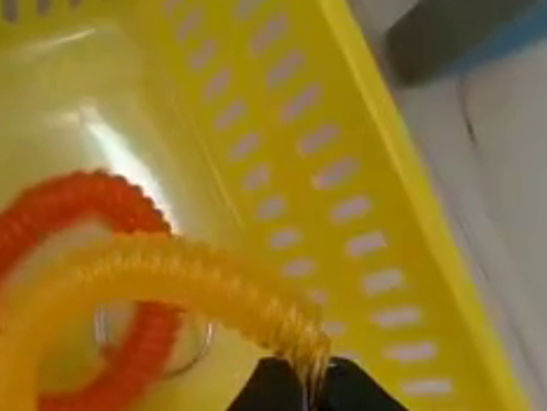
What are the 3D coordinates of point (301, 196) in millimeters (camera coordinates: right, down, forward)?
(5, -2, 149)

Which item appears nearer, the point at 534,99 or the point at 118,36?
the point at 118,36

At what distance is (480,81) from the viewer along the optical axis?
204 millimetres

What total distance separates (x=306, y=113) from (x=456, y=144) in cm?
7.2

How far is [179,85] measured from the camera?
0.17 metres

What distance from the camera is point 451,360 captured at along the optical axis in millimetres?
130

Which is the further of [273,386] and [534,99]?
[534,99]

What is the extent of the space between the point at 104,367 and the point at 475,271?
96mm

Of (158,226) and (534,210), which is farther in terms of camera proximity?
(534,210)

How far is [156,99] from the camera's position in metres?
0.17

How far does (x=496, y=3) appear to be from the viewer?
0.514 feet

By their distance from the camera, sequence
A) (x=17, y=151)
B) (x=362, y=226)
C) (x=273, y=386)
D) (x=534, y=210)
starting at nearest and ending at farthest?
(x=273, y=386), (x=362, y=226), (x=17, y=151), (x=534, y=210)

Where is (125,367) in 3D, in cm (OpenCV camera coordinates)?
(-3.0, 3.3, 15.0)

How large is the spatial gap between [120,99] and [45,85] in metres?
0.02

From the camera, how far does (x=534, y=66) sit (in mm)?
211

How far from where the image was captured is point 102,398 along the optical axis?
0.483 ft

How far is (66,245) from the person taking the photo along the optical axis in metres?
0.16

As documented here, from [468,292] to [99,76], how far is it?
0.302ft

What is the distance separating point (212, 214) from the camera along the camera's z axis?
17.1 cm

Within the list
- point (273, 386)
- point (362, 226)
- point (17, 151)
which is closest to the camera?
point (273, 386)

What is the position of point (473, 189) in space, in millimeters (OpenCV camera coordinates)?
(50, -4, 198)

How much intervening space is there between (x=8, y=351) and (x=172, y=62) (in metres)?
0.08

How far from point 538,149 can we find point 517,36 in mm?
31
